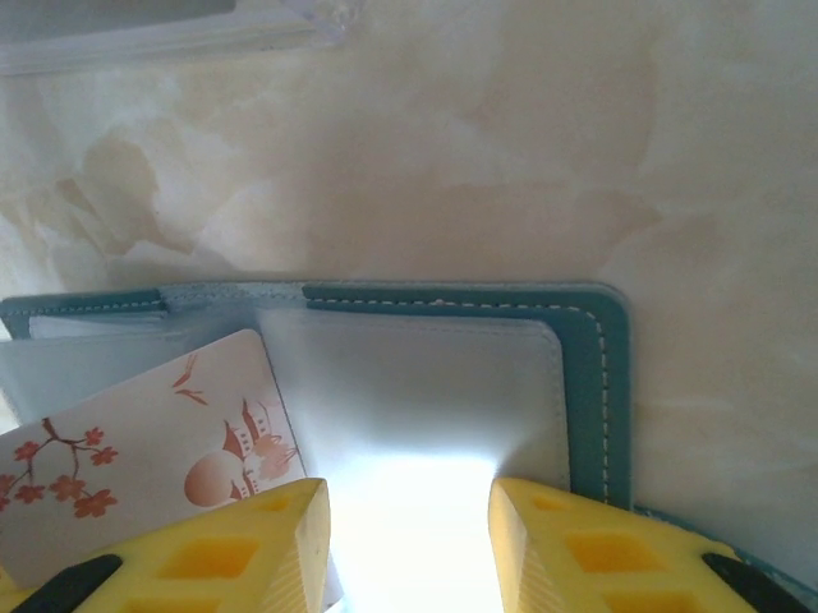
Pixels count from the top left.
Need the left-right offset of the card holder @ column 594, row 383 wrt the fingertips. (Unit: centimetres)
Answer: right 2.8 cm
